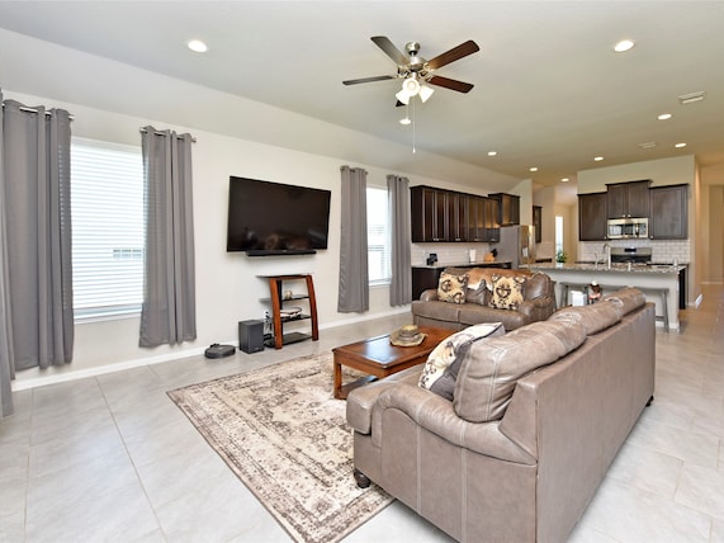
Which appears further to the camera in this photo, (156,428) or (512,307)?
(512,307)

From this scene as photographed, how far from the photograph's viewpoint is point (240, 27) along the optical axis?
2.88 metres

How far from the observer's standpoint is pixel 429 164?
6.99m

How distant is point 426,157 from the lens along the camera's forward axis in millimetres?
6732

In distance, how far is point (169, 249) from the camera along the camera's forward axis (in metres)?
4.14

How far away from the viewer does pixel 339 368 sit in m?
3.04

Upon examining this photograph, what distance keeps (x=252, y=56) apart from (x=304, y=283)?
3175mm

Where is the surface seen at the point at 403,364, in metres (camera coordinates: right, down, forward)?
(0.32, 0.70, 2.74)

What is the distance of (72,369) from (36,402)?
63 centimetres

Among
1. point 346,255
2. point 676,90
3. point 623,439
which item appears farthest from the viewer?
point 346,255

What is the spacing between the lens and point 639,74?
11.8 feet

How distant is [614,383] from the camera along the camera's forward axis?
6.28 ft

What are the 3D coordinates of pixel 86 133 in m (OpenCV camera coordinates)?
(-2.78, -1.39, 3.79)

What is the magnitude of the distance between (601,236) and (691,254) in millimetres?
1547

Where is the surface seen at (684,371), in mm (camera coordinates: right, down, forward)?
(3147, 972, 3502)

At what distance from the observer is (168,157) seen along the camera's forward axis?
415 cm

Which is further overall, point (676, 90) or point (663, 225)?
point (663, 225)

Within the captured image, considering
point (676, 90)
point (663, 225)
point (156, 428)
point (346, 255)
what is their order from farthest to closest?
point (663, 225) → point (346, 255) → point (676, 90) → point (156, 428)

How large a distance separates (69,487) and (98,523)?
1.41 feet

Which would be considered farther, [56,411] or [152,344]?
[152,344]

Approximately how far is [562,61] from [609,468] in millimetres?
3362

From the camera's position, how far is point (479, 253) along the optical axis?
8762mm

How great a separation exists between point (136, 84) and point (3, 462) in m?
3.29
